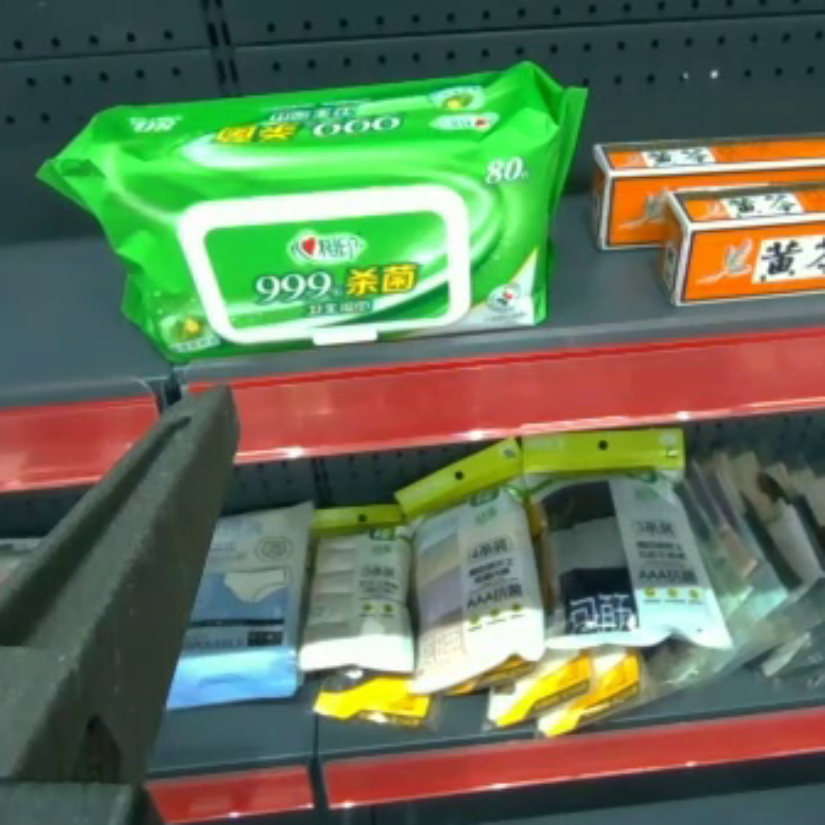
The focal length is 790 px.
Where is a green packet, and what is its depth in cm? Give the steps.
Location: (326, 216)
Edges: (108, 238), (561, 190)
Size in pixels = sqrt((561 - 108)^2 + (238 - 190)^2) = 456 px
Real size: about 18.9 cm
Depth = focal length * real size / size in pixels = 790 * 18.9 / 456 = 32.7 cm
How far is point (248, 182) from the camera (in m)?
0.308
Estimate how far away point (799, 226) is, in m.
0.387
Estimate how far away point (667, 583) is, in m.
0.706
